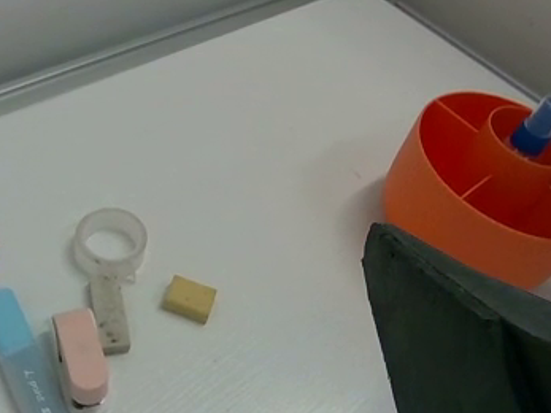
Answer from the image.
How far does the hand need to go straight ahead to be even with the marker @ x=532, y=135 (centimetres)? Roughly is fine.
Roughly 19 centimeters.
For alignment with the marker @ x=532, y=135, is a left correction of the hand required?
No.
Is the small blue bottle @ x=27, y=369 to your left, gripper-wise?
Yes.
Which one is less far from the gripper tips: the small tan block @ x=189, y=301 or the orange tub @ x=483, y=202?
The small tan block.
